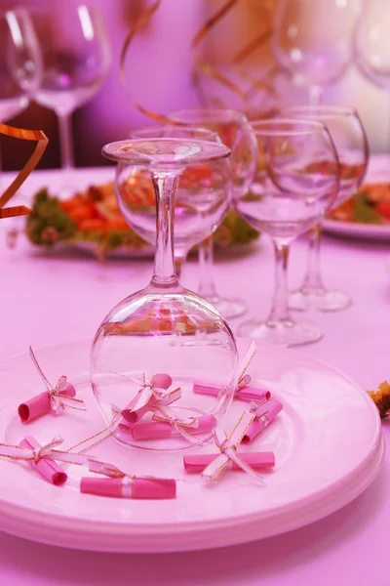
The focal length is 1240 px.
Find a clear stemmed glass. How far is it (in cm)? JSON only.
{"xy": [164, 305], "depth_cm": 69.4}
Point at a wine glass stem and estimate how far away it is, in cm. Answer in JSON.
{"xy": [165, 229], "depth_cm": 68.6}
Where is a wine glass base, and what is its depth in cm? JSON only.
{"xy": [281, 332], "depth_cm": 93.9}
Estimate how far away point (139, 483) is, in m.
0.622
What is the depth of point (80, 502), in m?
0.613
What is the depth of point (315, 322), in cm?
97.1
